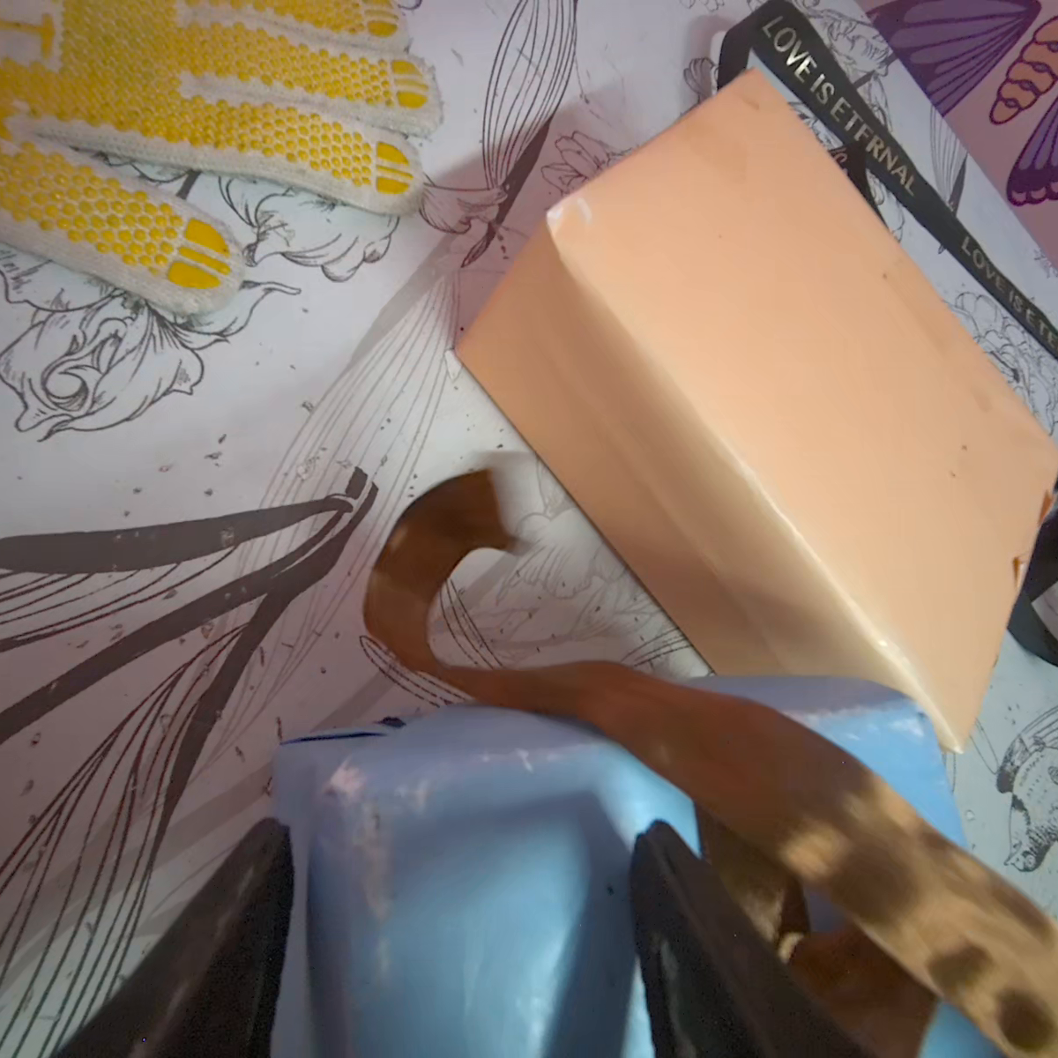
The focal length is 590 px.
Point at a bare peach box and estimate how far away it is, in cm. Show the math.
Pixel: (713, 343)
Opposite edges: (586, 184), (987, 681)
Span in the image = sqrt((987 - 586)^2 + (681 - 184)^2) = 639 px
Actual span ≈ 16.5 cm
Distance = focal length * actual span / span in the image = 590 * 16.5 / 639 = 15.2 cm
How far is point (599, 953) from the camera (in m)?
0.085
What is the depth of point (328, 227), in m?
0.198
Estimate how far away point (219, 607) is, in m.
0.156
